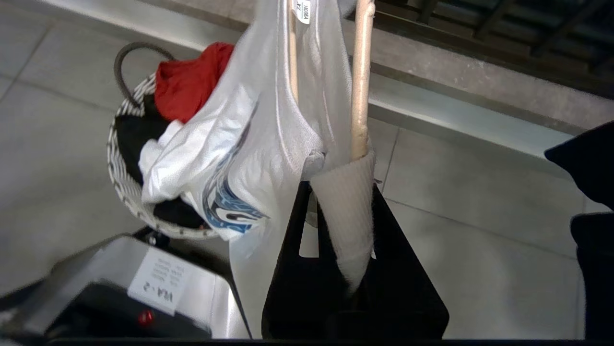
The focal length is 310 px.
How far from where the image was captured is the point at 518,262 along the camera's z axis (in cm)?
95.4

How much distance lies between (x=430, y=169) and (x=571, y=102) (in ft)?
1.349

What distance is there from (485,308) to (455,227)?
249 mm

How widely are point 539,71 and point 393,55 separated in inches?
13.94

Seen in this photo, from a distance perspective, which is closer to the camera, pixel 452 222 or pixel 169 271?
pixel 169 271

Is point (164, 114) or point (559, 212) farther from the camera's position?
point (559, 212)

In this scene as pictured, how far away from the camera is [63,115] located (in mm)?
1137

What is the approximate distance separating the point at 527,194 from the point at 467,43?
59.7cm

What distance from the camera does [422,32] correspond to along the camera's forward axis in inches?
29.27

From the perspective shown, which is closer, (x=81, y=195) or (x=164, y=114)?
(x=164, y=114)

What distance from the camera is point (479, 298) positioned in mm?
913

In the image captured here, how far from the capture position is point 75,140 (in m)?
1.119

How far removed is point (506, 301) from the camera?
90.4cm

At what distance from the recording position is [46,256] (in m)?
0.951

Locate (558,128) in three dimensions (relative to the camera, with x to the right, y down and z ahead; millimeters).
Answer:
(600, -109, 740)

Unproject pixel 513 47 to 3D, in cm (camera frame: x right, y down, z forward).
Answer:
(50.0, -30.8, 75.2)

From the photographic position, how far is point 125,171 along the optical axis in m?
0.620
